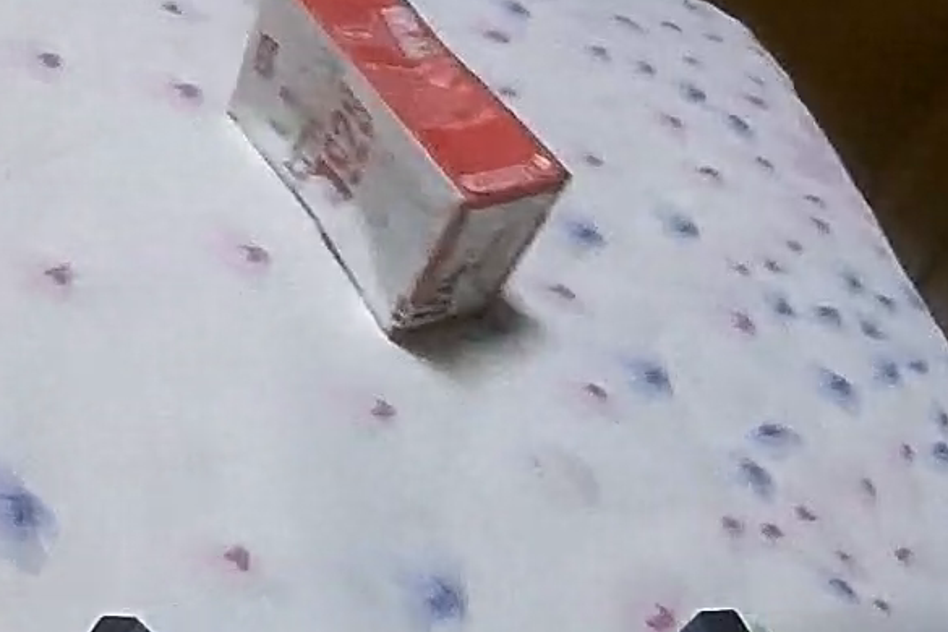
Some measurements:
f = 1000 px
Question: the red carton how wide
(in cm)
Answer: 5.0cm

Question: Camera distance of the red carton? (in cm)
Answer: 20.3cm

